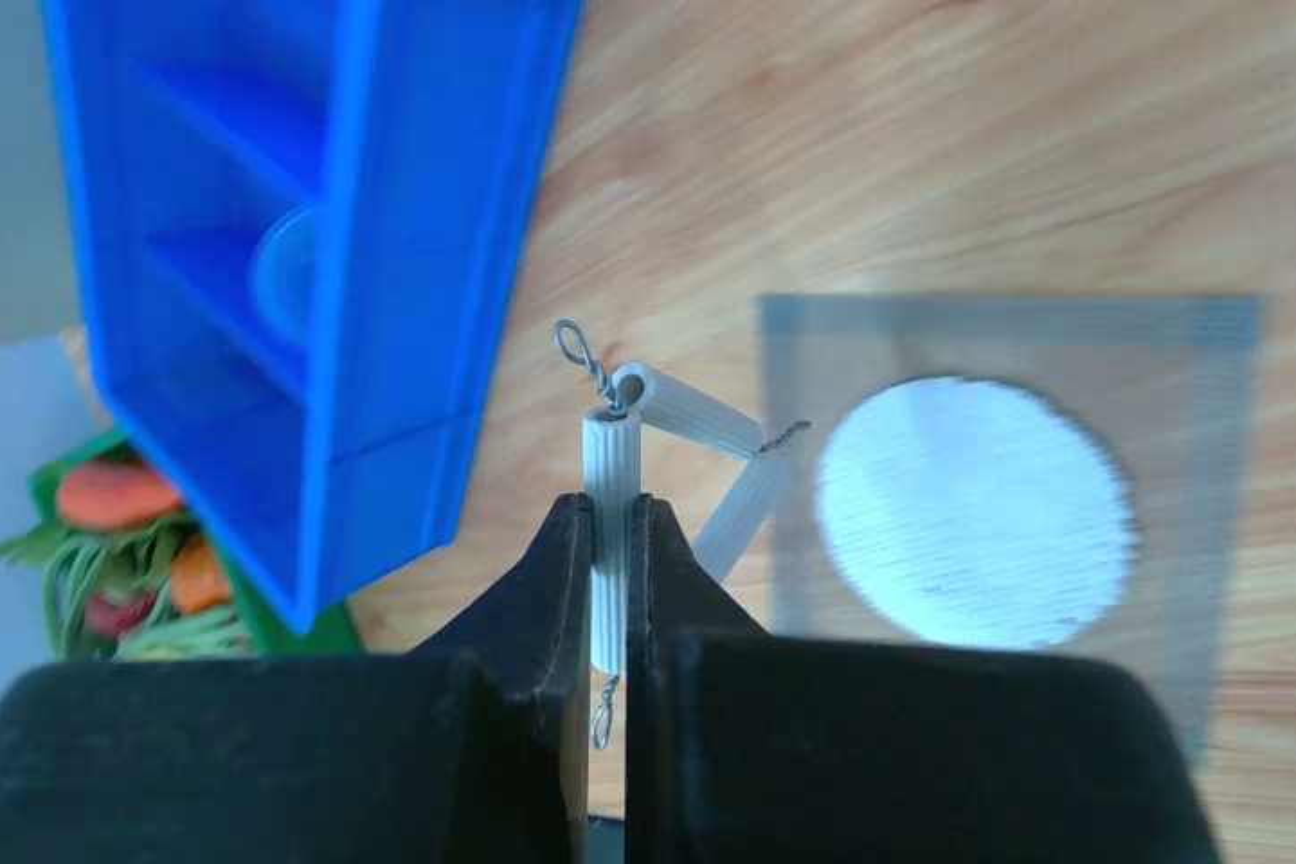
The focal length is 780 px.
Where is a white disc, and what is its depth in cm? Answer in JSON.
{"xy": [974, 503], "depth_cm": 21.6}
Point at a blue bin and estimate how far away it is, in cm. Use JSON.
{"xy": [254, 108], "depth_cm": 32.0}
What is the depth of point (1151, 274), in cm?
17.6
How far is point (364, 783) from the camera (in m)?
0.03
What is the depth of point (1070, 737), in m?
0.03
